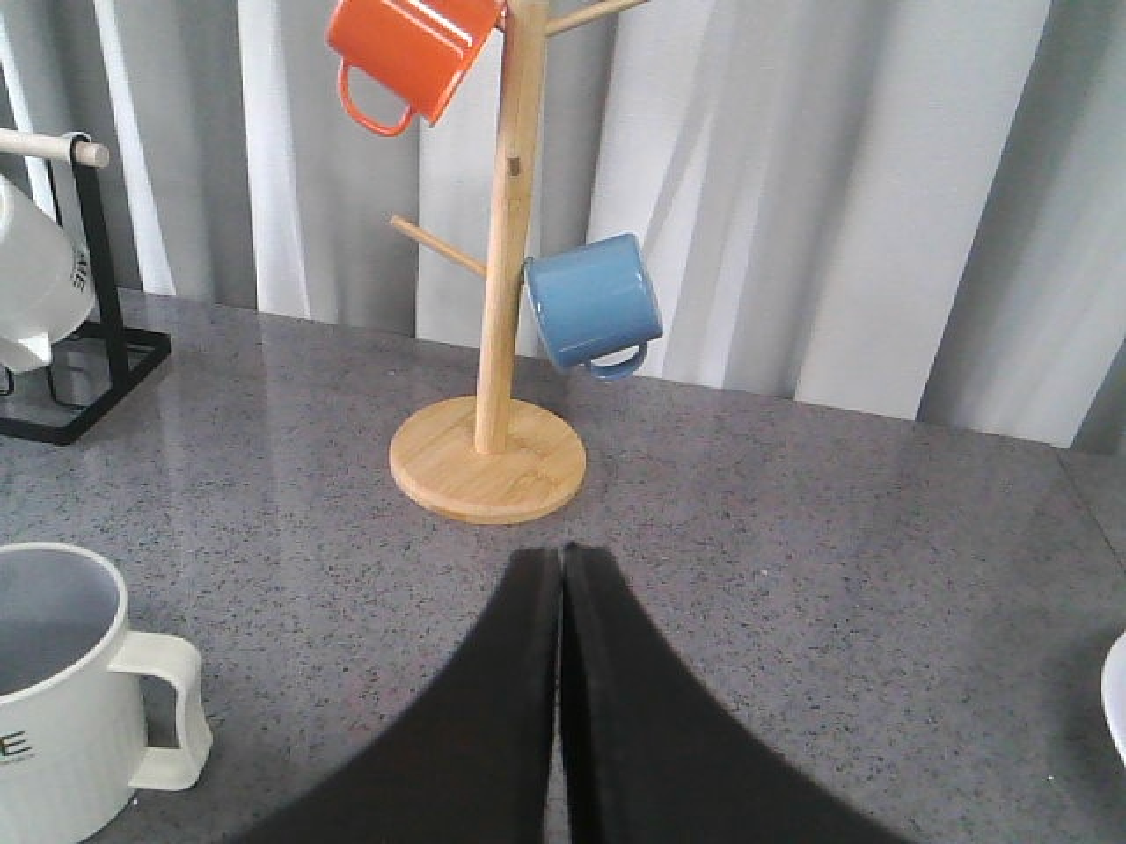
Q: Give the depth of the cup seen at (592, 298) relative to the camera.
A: 49.2 cm.
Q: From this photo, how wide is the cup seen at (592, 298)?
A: 6.9 cm.
